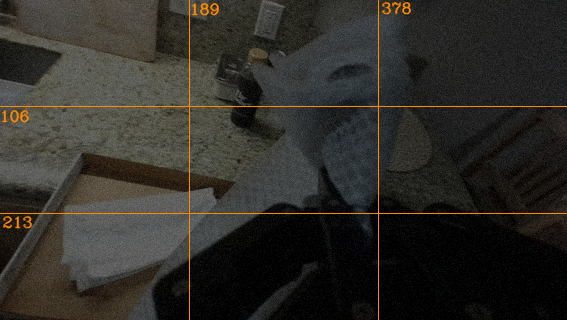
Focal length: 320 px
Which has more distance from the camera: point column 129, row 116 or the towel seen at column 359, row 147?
Point column 129, row 116.
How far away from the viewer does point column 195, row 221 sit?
68.5 cm.
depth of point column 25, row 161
69.8 cm.
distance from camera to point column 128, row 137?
82.6 cm.
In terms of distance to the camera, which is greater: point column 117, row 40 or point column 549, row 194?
Point column 549, row 194.
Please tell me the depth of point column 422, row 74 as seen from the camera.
120.1 cm.
